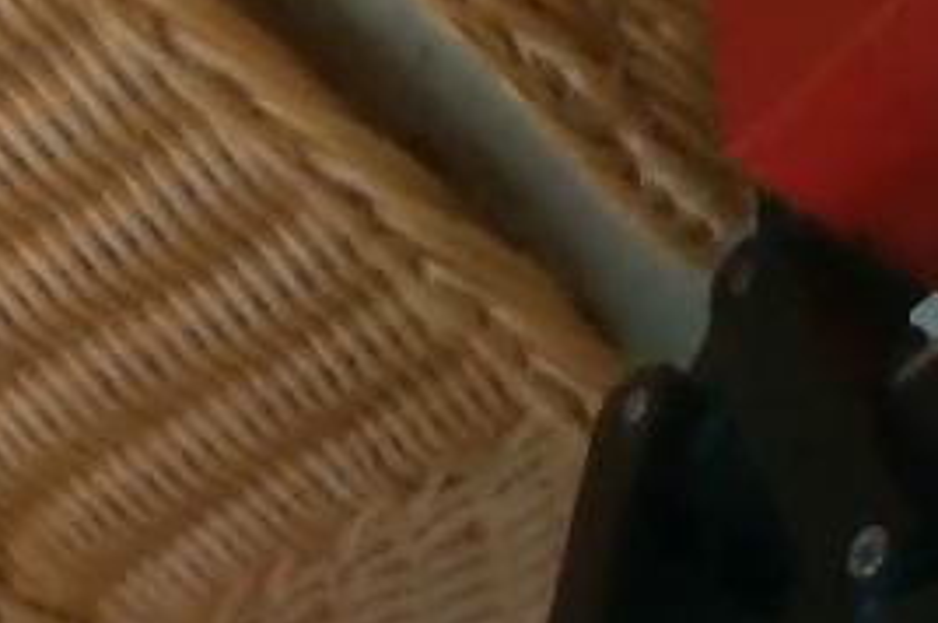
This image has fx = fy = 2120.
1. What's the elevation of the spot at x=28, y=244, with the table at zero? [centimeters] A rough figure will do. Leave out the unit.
0
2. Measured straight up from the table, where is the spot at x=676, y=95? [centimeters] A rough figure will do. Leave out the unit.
5
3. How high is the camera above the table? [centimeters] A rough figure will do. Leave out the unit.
30
